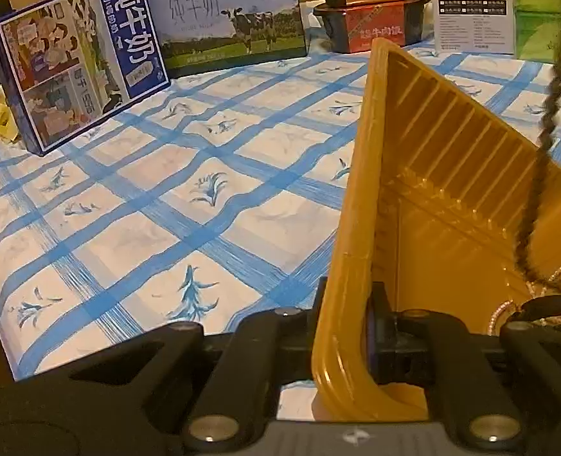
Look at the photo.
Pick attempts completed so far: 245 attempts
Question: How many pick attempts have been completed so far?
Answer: 245 attempts

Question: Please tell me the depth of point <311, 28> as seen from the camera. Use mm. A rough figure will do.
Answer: 932 millimeters

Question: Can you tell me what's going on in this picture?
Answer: A black gripper is at the edge of an orange-yellow plastic container on a table with a blue and white cloth, with several cartons and packages in the background.

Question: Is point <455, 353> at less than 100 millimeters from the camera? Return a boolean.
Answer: true

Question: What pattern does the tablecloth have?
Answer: Blue checks with small plant sprigs

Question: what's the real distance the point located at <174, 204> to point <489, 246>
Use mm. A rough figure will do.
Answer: 310 millimeters

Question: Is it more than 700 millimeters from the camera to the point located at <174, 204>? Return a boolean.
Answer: false

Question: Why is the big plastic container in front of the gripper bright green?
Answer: The container isn't green; it is an orange-yellow colour.

